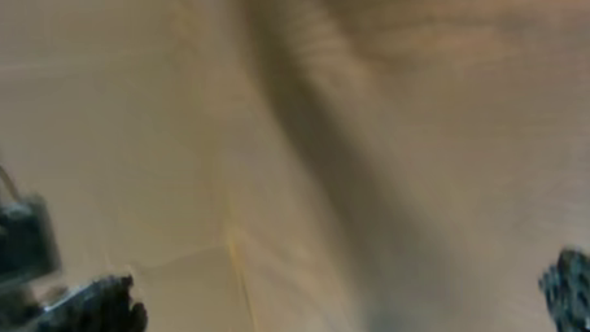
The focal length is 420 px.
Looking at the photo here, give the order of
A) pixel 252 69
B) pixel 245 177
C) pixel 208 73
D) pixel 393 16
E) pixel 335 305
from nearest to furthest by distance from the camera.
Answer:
1. pixel 393 16
2. pixel 335 305
3. pixel 252 69
4. pixel 245 177
5. pixel 208 73

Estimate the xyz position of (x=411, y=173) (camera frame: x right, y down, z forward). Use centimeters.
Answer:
(7.4, 0.4, 26.4)

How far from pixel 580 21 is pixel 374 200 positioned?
7.56 inches

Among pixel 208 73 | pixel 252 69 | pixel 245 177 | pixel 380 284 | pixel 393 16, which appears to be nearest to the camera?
pixel 393 16

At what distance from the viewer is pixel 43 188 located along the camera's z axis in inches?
27.05

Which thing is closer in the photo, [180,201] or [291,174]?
[291,174]

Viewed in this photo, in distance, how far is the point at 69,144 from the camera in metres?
0.70

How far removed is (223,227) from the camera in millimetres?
798

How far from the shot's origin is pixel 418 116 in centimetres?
24.5

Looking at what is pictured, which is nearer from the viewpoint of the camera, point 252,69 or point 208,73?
point 252,69

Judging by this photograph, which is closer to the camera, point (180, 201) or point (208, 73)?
point (208, 73)

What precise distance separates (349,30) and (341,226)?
17.3cm

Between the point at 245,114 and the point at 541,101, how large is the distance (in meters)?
0.44

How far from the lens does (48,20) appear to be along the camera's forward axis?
67.3 cm

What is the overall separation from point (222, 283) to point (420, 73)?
26.40 inches

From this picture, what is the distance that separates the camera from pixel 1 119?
0.66 meters

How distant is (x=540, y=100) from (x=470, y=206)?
7.4 cm

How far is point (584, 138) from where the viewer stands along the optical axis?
0.514 ft

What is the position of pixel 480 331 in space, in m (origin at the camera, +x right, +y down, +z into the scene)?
(0.108, 0.096, 0.241)

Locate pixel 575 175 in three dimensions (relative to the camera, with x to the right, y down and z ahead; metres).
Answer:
(0.115, 0.004, 0.164)

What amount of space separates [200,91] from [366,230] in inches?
20.37

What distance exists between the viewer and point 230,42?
0.55 m

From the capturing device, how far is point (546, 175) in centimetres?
17.6
